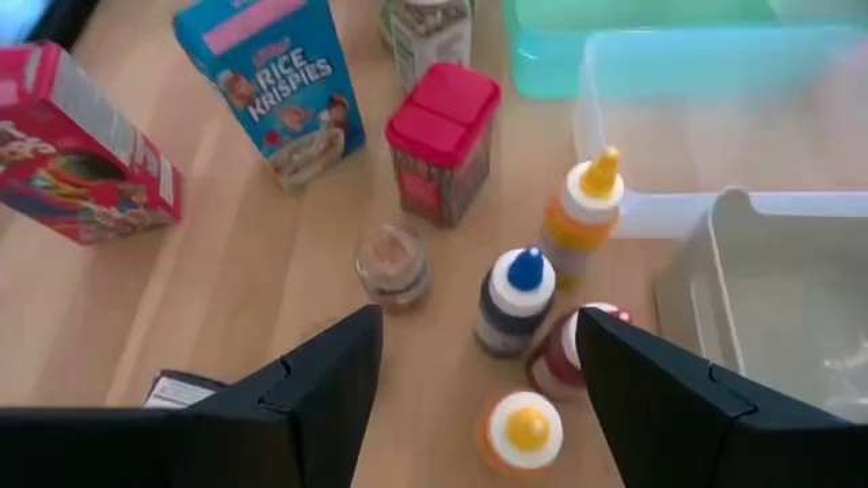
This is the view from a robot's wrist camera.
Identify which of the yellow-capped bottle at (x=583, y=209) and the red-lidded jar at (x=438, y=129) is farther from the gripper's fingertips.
the red-lidded jar

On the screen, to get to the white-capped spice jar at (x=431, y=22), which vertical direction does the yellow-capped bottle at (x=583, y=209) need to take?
up

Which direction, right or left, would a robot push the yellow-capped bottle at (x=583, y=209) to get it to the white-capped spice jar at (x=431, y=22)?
left

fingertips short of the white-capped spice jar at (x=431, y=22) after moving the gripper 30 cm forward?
no

